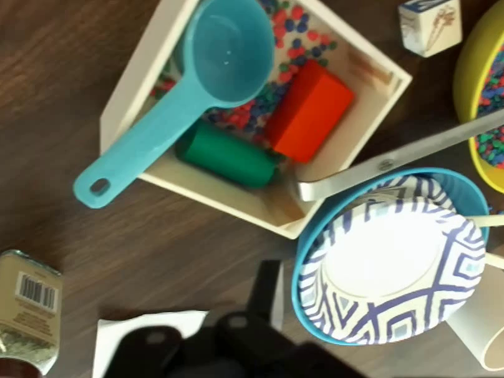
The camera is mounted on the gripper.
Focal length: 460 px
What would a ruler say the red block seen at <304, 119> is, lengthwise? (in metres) 0.061 m
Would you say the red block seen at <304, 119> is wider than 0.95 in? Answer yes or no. yes
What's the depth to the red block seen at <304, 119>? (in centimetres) 30.0 cm
